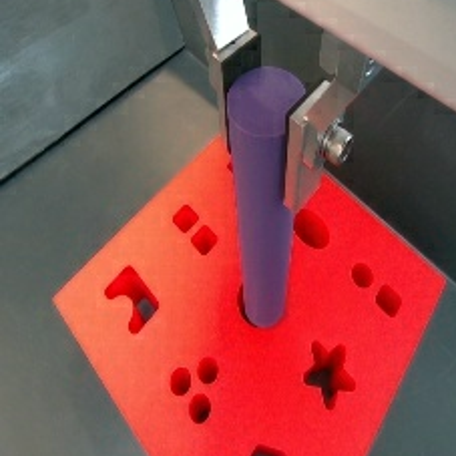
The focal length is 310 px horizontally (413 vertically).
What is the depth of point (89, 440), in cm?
25.2
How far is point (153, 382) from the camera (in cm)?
22.2
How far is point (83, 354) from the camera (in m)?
0.28
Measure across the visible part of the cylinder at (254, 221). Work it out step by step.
Actual span ≈ 13.6 cm
Edges: (247, 317), (268, 67)
Span in pixels = sqrt((268 - 247)^2 + (317 - 67)^2) = 251 px
